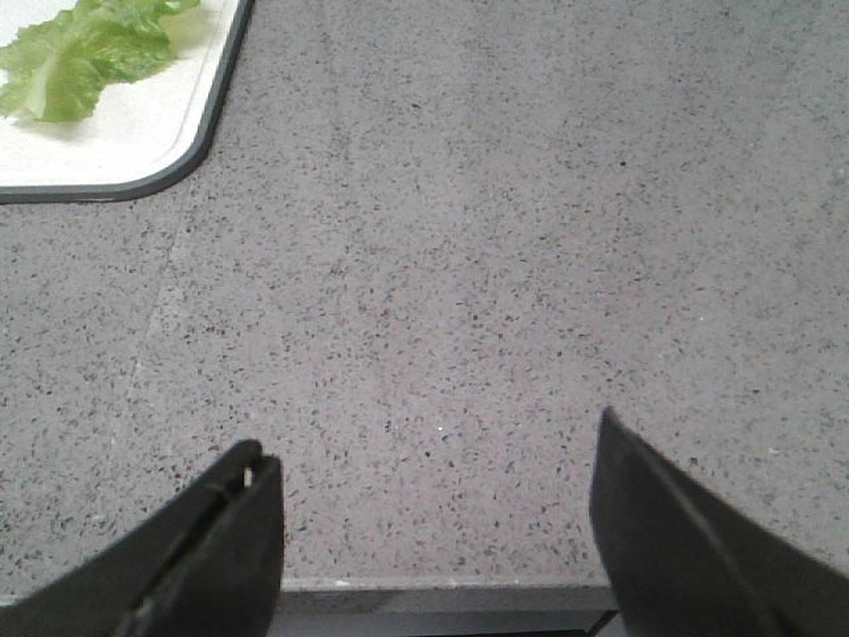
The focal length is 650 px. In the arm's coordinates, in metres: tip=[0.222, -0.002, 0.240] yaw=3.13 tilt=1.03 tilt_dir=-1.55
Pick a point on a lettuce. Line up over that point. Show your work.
Lettuce: pixel (86, 47)
Spot straight below the gripper: below the picture
Offset right in the picture ≈ -0.214 m
Offset up in the picture ≈ 0.330 m
Picture right, in the arm's axes = (cos(yaw), sin(yaw)) = (cos(3.13), sin(3.13)) = (-1.000, 0.012)
Picture up, in the arm's axes = (-sin(yaw), cos(yaw)) = (-0.012, -1.000)
Move = offset right × picture right + offset up × picture up = -0.214 × (-1.000, 0.012) + 0.330 × (-0.012, -1.000) = (0.210, -0.333) m
Target = tip + move = (0.222, -0.002) + (0.210, -0.333) = (0.432, -0.335) m
Length of the move = √(0.210² + (-0.333)²) = 0.394 m
Lined up to begin with (within 0.02 m)? 0.394 ≥ 0.02, so no
